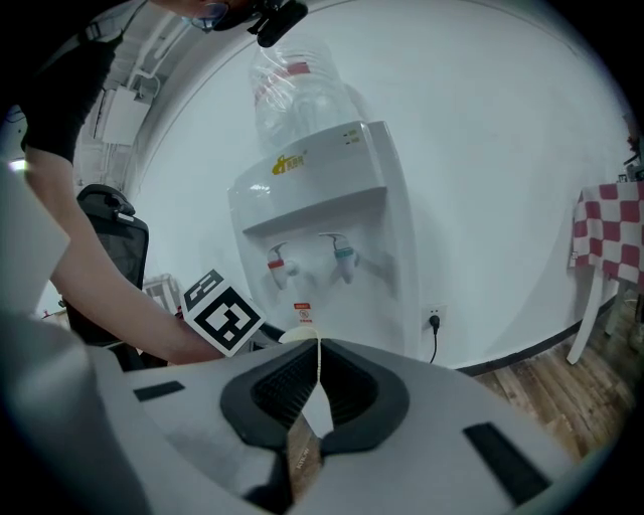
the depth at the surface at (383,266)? It's roughly 0.199m from the lens.
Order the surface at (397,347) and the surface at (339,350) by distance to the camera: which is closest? The surface at (339,350) is in front.
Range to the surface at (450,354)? Roughly 0.427m.
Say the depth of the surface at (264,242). Close to 0.262m.
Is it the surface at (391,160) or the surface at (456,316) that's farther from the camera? The surface at (456,316) is deeper.
